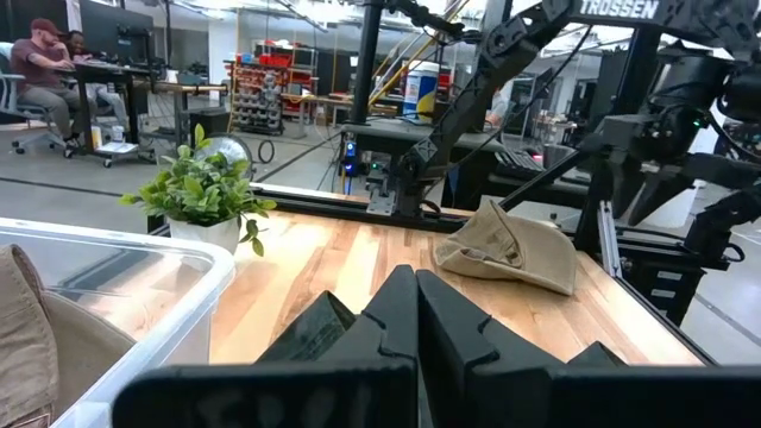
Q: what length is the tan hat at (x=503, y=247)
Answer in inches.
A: 7.7 in
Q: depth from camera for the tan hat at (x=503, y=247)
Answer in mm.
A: 640 mm
